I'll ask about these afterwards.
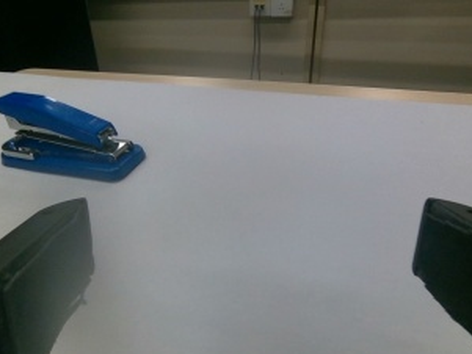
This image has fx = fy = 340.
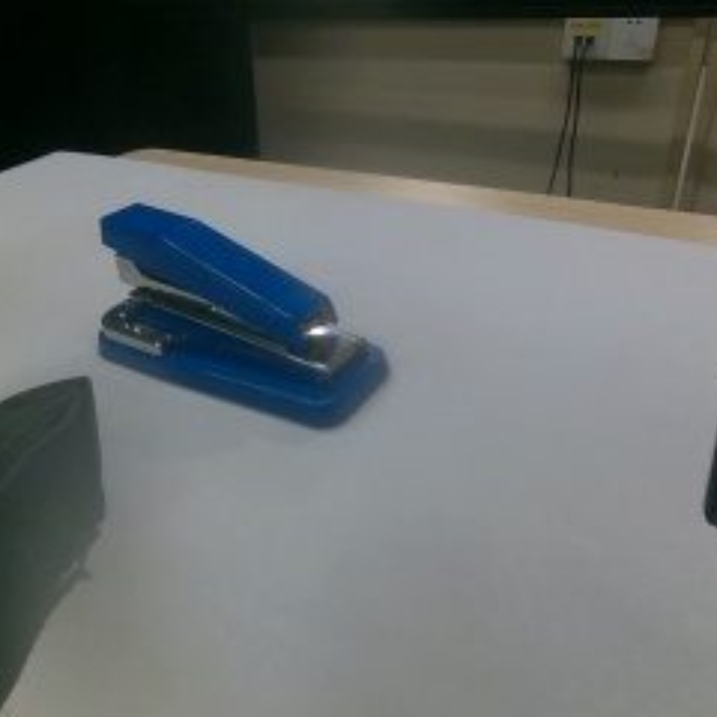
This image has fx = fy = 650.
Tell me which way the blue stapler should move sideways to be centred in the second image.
right
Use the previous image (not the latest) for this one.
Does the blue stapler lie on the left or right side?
left
